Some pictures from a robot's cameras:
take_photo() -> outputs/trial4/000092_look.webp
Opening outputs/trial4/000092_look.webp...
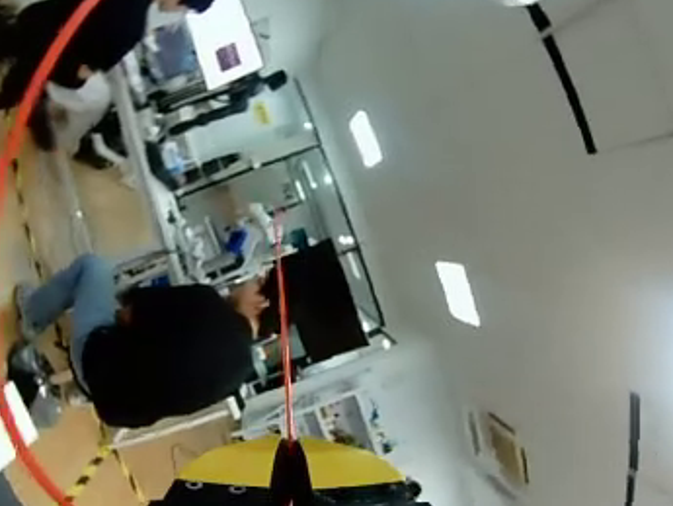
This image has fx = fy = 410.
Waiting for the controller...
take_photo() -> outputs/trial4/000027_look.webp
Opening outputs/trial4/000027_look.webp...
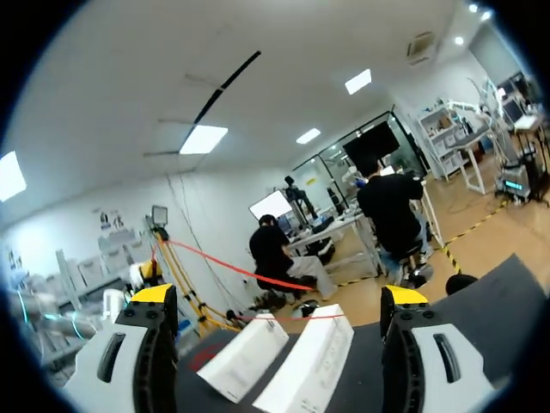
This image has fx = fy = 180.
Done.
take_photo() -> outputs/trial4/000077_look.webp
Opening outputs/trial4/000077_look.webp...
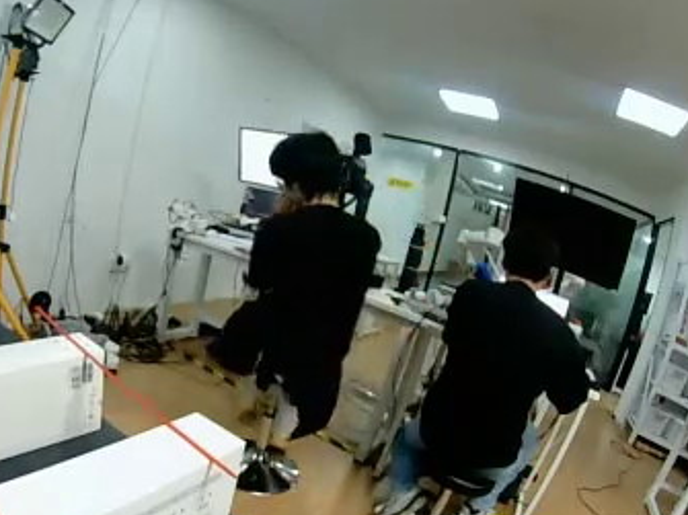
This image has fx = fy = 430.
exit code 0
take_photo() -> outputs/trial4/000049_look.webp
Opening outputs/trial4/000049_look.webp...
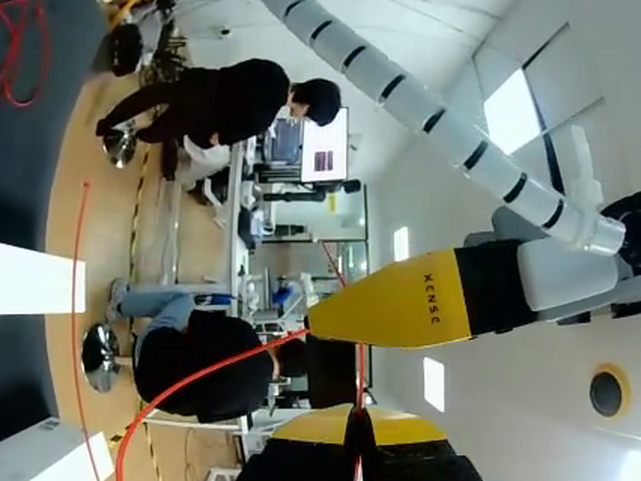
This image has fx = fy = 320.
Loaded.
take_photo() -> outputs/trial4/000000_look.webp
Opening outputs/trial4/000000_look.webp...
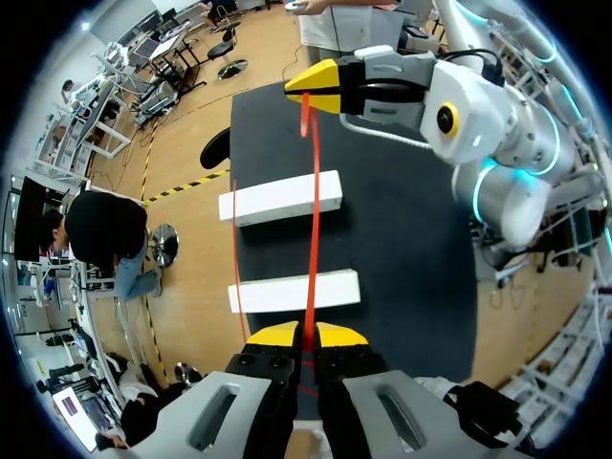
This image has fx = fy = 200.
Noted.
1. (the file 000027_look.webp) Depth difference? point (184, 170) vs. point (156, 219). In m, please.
Approximately 1.34 m.
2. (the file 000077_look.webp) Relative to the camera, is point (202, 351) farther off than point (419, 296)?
Yes.
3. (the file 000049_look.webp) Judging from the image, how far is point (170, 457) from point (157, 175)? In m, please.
~2.16 m
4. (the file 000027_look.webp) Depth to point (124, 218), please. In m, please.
It's about 1.79 m away.
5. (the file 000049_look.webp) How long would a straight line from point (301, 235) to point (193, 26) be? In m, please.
Roughly 4.10 m in a straight line.
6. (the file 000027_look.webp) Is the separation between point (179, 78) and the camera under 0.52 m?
No.
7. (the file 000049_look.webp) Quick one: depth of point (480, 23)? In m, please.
I'd estimate 1.96 m.
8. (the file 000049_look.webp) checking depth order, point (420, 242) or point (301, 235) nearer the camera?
Point (420, 242) is closest.
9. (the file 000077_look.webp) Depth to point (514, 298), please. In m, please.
Maybe 1.28 m.
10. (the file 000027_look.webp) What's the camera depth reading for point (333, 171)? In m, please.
The camera is 5.52 m from point (333, 171).
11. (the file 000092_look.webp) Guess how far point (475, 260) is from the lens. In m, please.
It's roughly 3.22 m from the lens.
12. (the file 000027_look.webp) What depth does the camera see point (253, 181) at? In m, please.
Depth: 4.49 m.
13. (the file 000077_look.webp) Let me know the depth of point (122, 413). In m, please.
Point (122, 413) sits about 1.69 m away.
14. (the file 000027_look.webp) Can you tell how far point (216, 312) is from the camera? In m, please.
1.93 m or so.
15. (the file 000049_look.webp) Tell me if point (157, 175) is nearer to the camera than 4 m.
Yes.
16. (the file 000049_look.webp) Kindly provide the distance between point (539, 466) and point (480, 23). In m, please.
It comes to 3.47 m.
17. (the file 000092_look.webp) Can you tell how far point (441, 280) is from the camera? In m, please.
Its depth is about 4.00 m.
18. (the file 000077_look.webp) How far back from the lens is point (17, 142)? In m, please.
Maybe 1.88 m.
